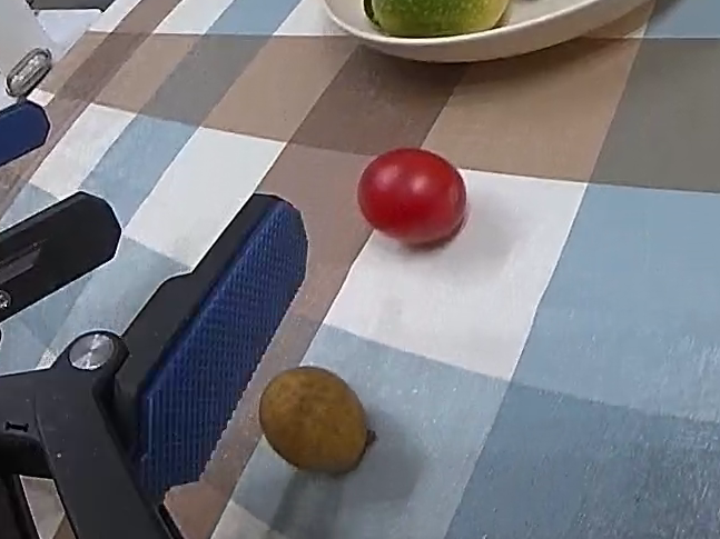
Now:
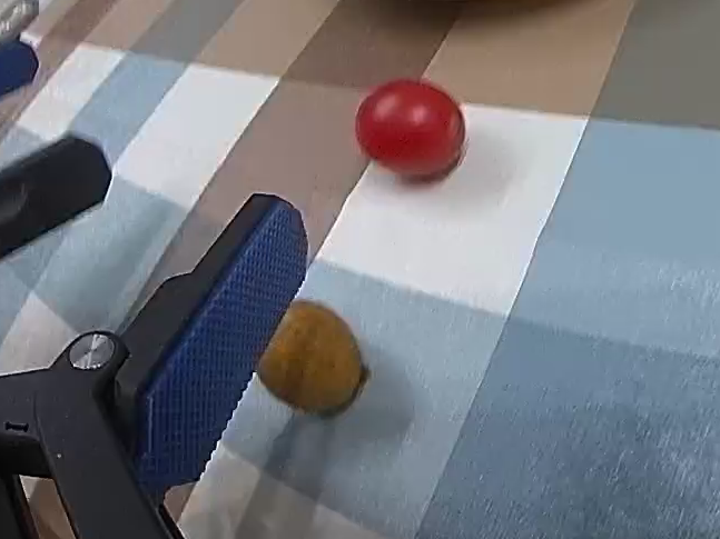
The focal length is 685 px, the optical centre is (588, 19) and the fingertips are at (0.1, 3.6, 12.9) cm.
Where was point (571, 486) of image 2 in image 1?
out of view
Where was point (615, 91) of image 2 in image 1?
[615, 155]
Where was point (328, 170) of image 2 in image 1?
[332, 239]
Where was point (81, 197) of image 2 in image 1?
[93, 253]
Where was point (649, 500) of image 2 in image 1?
out of view
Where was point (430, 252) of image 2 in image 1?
[433, 319]
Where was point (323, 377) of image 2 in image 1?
[328, 441]
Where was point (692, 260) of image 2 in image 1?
[691, 324]
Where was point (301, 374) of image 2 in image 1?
[307, 438]
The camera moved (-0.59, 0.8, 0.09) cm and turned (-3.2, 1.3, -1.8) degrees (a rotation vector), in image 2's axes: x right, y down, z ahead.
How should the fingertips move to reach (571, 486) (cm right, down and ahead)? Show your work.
Same point in image 1: out of view, so can't triangulate
Depth by eye ≈ 12.1 cm
Right of the camera ≈ -0.4 cm
Down from the camera ≈ 10.0 cm
Offset = (right, down, depth) − fingertips = (-0.4, 10.0, 12.1) − (0.1, 3.6, 12.9) = (-0.5, 6.4, -0.8) cm
Is that point where the fingertips would close? no
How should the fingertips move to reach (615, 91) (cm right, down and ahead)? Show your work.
Same point in image 1: (615, 155)
Lens distortion: small
With the camera's turn undone = (615, 155) rotated by (3.2, -1.3, 1.8) degrees = (596, 116)
Parallax in y = 116 − 91 = 25 px
Pixels from centre = 116 − 19 = 97 px
Depth = (focal length × move down − pixels from centre × move ahead) / parallax = (685 × 0.8 − 97 × 0.09) / 25 = (548 − 8.73) / 25 = 539.27 / 25 = 21.6 cm
Right of the camera = (x − centre x) × depth / focal length = (615 − 588) × 21.6 / 685 = 0.9 cm
Down from the camera = (y − centre y) × depth / focal length = (91 − 19) × 21.6 / 685 = 2.3 cm
Offset = (right, down, depth) − fingertips = (0.9, 2.3, 21.6) − (0.1, 3.6, 12.9) = (0.8, -1.3, 8.7) cm
Is that point where the fingertips would close? no
